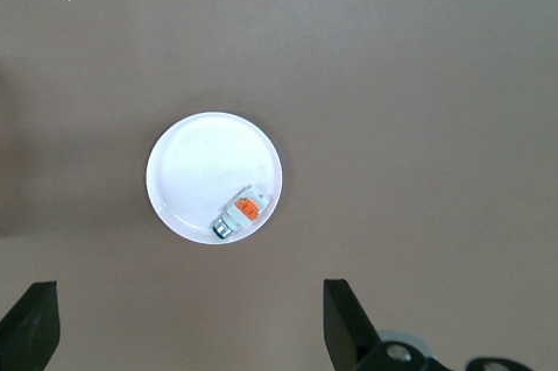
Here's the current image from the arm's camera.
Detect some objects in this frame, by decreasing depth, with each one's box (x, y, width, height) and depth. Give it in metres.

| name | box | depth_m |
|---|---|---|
| white round plate | [147, 113, 135, 131] | 0.623 |
| small white orange bottle | [212, 185, 57, 55] | 0.607 |

